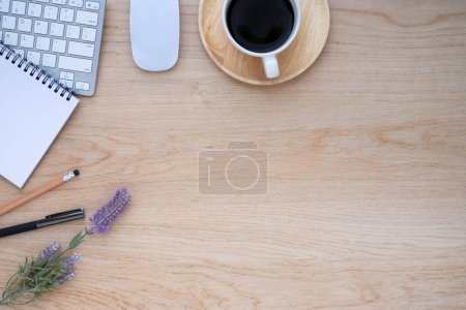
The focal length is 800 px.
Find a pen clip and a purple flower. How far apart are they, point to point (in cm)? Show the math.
Pen clip: pixel (66, 214), depth ≈ 92.1 cm
Purple flower: pixel (110, 212), depth ≈ 91.5 cm
Gap in the image plane ≈ 5.1 cm
Depth gap = 92.1 - 91.5 = 0.6 cm
Distance = √(gap in the image plane² + depth gap²) = √(5.1² + 0.6²) = 5.1 cm
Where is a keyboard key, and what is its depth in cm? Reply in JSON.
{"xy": [75, 64], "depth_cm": 91.9}
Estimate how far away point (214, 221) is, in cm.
93.5
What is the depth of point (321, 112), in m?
0.934
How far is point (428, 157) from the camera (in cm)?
94.0
